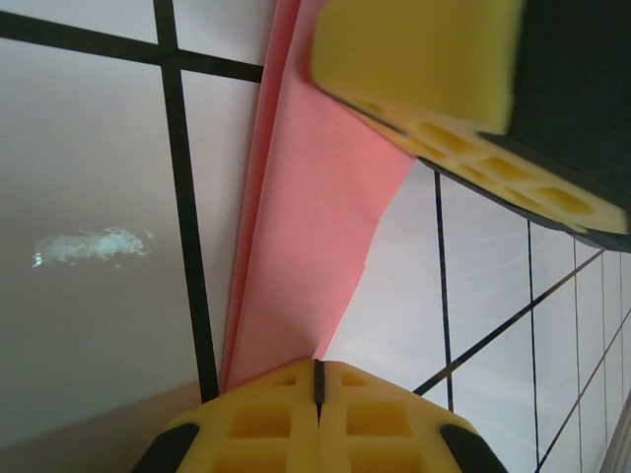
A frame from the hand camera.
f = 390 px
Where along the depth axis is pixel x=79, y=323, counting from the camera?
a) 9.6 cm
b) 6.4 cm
b)
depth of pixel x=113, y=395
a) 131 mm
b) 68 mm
b)
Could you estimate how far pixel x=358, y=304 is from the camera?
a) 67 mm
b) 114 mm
b)
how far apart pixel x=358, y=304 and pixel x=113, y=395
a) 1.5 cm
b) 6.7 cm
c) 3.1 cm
b)
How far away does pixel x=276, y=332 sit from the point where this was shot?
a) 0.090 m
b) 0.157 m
a)
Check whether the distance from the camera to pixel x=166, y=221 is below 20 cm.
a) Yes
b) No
a)
